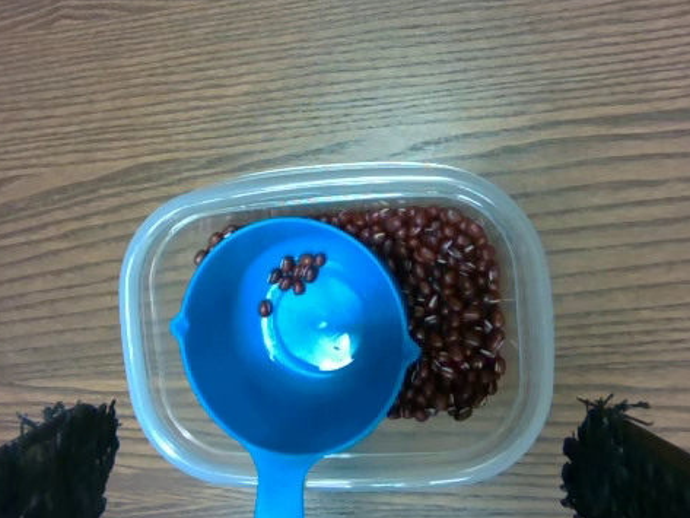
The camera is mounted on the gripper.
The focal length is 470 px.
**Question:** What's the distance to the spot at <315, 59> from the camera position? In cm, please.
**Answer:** 23.7 cm, roughly.

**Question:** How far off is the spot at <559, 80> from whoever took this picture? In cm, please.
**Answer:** About 22.0 cm.

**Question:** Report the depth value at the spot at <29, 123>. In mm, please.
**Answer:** Around 264 mm.

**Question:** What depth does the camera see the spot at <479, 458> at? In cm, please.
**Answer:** Looks like 16.7 cm.

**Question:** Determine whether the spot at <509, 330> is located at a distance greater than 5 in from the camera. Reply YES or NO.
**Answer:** YES

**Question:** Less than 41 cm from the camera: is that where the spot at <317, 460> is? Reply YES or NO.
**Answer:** YES

